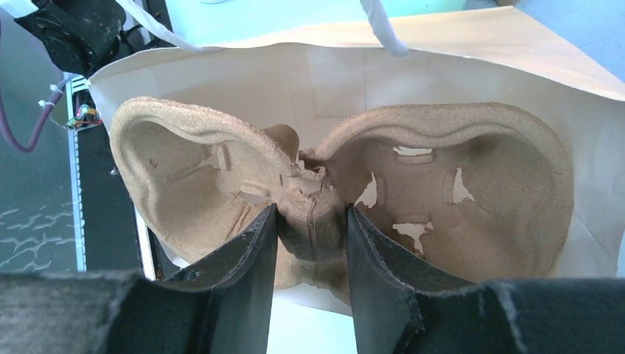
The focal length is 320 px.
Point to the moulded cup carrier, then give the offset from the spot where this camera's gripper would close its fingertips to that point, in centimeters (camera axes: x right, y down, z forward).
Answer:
(457, 184), offset (6.7, -1.3, -0.3)

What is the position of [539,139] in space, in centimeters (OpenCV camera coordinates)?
(7.8, -1.3, 11.0)

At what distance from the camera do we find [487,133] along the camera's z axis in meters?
0.12

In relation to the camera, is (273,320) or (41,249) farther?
(41,249)

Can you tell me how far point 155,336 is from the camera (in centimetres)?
3.8

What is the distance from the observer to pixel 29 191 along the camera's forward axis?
0.38 metres

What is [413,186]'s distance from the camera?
14.7 centimetres

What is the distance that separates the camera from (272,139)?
5.00 inches

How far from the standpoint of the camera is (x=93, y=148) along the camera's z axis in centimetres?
40.4

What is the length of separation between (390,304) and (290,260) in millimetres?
95

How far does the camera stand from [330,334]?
1.030ft

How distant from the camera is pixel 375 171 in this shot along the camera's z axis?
0.15m

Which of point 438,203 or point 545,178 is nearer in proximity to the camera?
point 545,178

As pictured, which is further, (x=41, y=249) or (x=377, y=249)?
(x=41, y=249)

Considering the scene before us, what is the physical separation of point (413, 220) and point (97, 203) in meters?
0.38

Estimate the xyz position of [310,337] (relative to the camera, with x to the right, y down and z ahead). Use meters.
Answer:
(-0.005, 0.159, 0.314)

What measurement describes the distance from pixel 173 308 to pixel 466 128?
0.11 m

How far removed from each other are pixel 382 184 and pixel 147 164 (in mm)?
110
